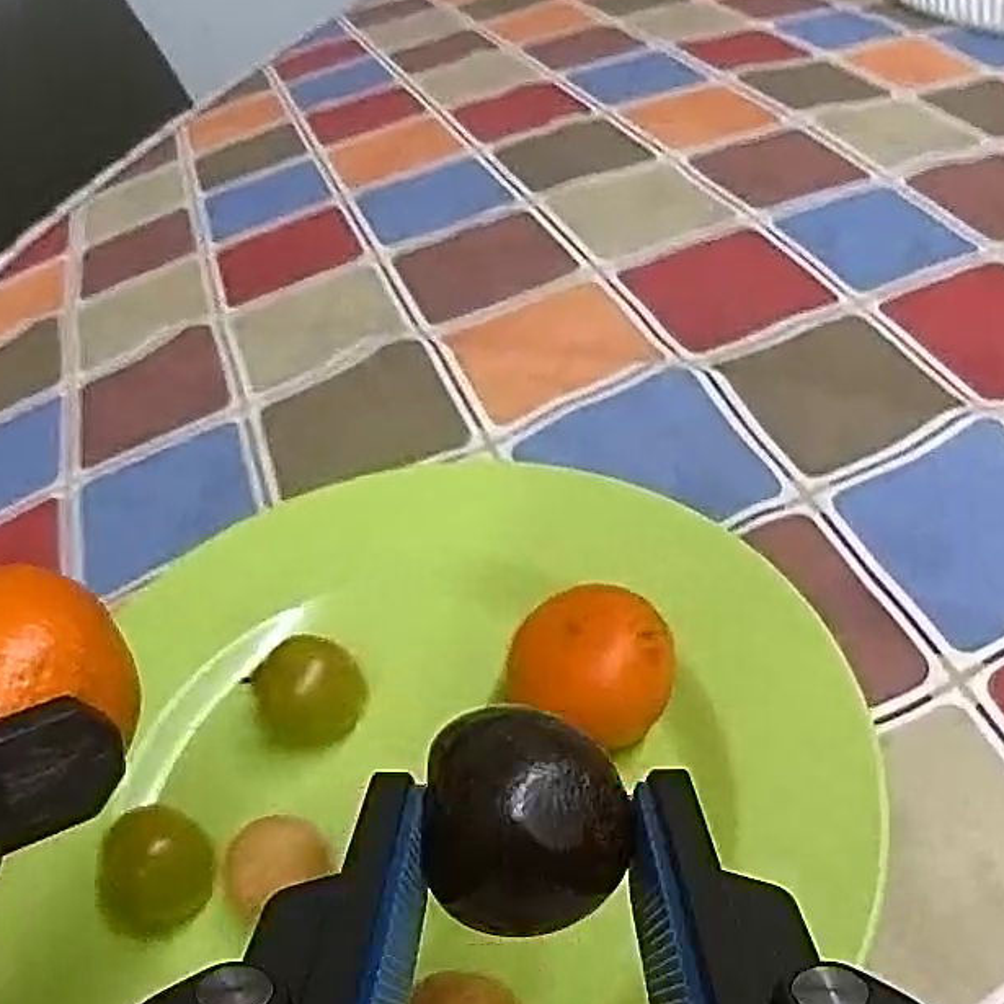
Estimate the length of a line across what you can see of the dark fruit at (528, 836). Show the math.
Physical size ≈ 2.7 cm
Edge pixels: (528, 709), (528, 934)
Size in pixels = 934 - 709 = 225 px
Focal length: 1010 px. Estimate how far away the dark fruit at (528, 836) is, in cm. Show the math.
Distance from the camera = focal length × physical size / size in pixels = 1010 × 2.7 / 225 = 12.1 cm
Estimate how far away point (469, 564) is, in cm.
28.1
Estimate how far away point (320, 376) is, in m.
0.38
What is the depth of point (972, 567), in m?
0.26
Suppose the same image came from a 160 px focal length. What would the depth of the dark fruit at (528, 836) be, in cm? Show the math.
Distance from the camera = focal length × physical size / size in pixels = 160 × 2.7 / 225 = 1.9 cm
